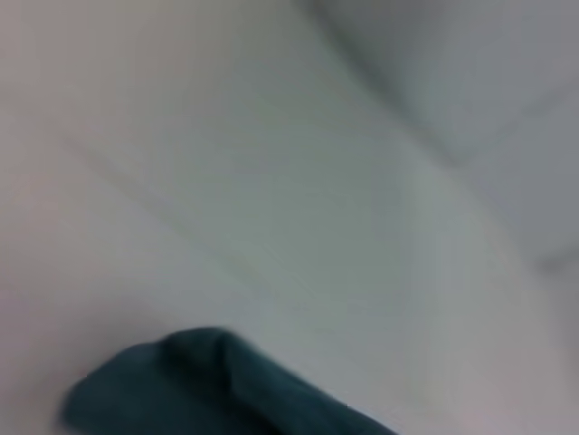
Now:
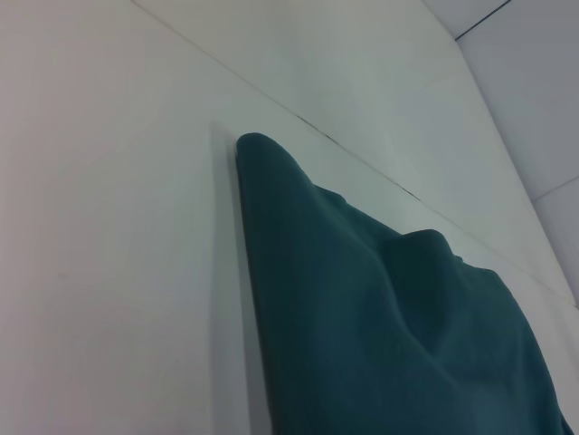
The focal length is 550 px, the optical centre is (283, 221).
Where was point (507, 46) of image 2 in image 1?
[570, 283]
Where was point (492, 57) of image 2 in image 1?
[556, 290]
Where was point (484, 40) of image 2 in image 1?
[548, 273]
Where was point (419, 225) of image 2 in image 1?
out of view
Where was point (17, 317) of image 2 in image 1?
out of view
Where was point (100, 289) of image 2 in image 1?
out of view
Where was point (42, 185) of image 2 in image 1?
out of view
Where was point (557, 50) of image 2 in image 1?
out of view
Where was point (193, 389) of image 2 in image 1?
out of view
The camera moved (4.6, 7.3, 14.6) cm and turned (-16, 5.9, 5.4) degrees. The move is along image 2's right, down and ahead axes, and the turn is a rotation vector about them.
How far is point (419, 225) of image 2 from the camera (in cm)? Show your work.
Same point in image 1: out of view, so can't triangulate
Estimated depth ≈ 46.1 cm
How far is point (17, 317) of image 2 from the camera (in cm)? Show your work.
Same point in image 1: out of view, so can't triangulate
Estimated depth ≈ 16.6 cm
